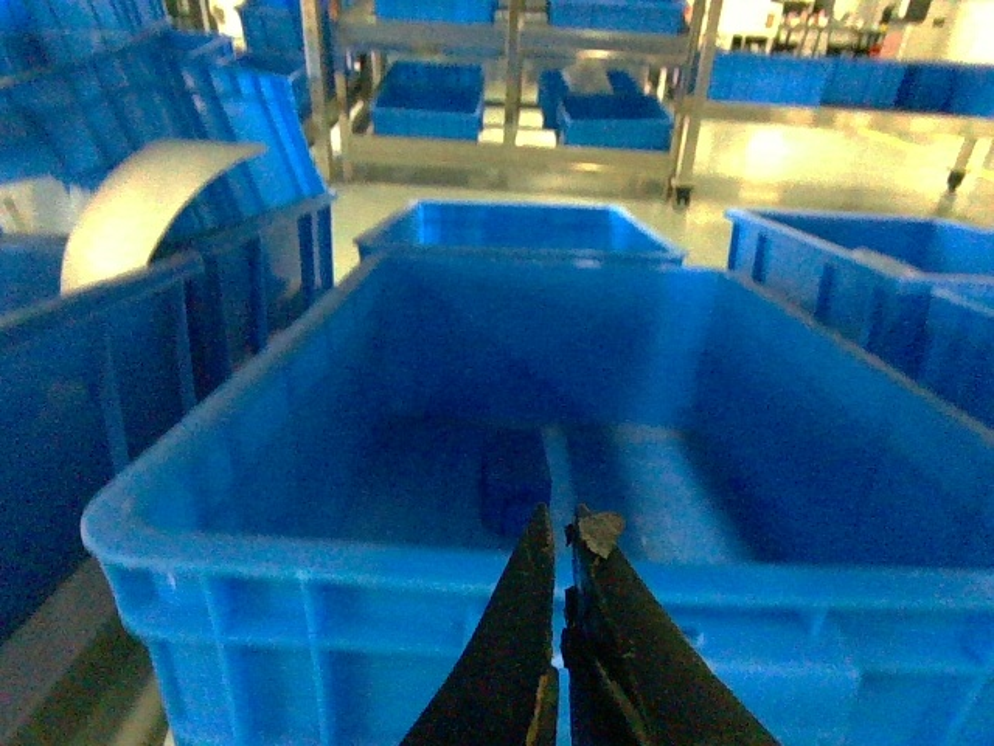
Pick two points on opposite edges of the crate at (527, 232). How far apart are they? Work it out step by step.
Physical span ≈ 31.9 cm
Edges: (372, 229), (656, 235)
Span in the image = sqrt((656 - 372)^2 + (235 - 229)^2) = 284 px
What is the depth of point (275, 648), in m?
0.17
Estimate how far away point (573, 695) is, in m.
0.09
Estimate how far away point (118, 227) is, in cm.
47.1
